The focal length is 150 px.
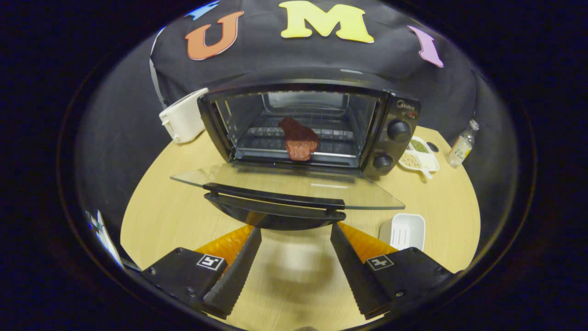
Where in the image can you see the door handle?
(275, 197)

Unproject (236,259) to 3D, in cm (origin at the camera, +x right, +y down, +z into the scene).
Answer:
(-4.3, 7.3, 7.6)

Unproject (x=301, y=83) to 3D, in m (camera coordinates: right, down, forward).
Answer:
(0.004, -0.121, 0.159)

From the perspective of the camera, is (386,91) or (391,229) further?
(391,229)

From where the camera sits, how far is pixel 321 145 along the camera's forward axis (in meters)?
0.308

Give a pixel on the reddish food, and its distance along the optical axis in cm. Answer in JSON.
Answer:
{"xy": [299, 139], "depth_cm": 27.8}

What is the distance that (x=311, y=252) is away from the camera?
0.191 metres

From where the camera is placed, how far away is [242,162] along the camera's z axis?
30.1 cm

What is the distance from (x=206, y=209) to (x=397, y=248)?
37.2cm

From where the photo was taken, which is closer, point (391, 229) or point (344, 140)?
point (391, 229)

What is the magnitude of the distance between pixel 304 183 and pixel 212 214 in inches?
7.90

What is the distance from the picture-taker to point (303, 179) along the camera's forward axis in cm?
30.2

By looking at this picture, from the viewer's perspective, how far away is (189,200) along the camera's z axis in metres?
0.266

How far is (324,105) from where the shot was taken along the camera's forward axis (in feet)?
1.335

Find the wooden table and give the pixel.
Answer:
(156,215)

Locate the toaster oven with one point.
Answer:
(312, 126)

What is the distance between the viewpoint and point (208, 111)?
0.207m

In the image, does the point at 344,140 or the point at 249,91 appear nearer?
the point at 249,91

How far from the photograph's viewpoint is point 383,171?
0.796ft

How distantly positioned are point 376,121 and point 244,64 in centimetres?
59.6

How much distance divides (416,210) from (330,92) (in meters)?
0.297
